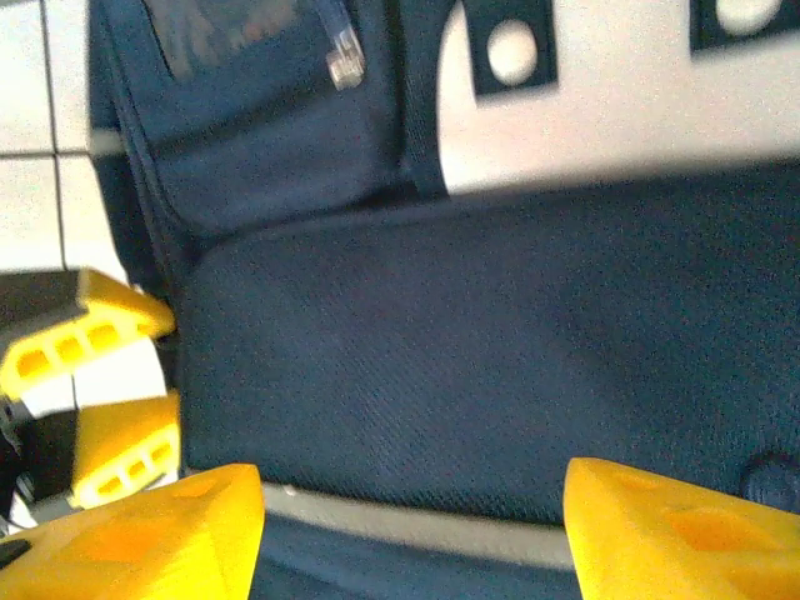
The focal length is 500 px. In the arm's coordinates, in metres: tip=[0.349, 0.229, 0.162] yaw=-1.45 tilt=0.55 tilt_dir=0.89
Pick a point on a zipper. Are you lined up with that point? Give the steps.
Zipper: pixel (345, 59)
Spot straight below the gripper: (485, 405)
Error right in the picture ≈ -0.050 m
Error up in the picture ≈ 0.112 m
Picture right, in the arm's axes = (cos(yaw), sin(yaw)) = (cos(-1.45), sin(-1.45)) = (0.121, -0.993)
Picture up, in the arm's axes = (-sin(yaw), cos(yaw)) = (0.993, 0.121)
Move = error right × picture right + error up × picture up = -0.050 × (0.121, -0.993) + 0.112 × (0.993, 0.121) = (0.105, 0.063) m
Target = tip + move = (0.349, 0.229) + (0.105, 0.063) = (0.454, 0.292) m
Distance to move = √(0.105² + 0.063²) = 0.122 m
Lined up (within 0.02 m)? 0.122 ≥ 0.02, so no
